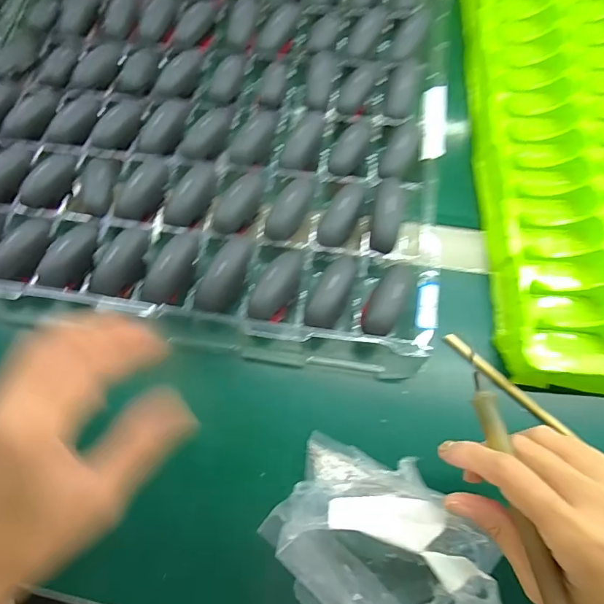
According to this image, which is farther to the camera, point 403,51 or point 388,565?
point 403,51

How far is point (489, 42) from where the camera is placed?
0.45 meters

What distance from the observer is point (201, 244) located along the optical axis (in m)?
0.34

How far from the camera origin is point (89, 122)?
390 mm

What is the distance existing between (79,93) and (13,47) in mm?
93

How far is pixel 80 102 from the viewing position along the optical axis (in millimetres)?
399

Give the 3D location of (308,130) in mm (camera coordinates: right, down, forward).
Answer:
(3, -150, 389)

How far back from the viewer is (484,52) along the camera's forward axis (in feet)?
1.47

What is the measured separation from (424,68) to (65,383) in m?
0.41

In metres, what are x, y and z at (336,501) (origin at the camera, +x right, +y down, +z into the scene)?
(0.020, 0.123, 0.254)

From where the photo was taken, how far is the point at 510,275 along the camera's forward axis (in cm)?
35.4

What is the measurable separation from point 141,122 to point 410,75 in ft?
0.83

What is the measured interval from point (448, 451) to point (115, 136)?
1.244ft

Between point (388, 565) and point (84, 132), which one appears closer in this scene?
point (388, 565)

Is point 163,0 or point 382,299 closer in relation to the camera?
point 382,299

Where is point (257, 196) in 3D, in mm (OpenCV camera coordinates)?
(-40, -88, 363)

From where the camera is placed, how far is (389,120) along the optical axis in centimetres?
40.6

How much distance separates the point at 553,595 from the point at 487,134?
36.2cm

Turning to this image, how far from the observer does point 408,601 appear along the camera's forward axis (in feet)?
0.87

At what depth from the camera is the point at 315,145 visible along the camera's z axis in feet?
1.30

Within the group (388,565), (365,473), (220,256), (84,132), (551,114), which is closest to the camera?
(388,565)

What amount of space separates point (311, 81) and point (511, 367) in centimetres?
30.2

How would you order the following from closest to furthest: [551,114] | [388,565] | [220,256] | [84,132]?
[388,565]
[220,256]
[84,132]
[551,114]
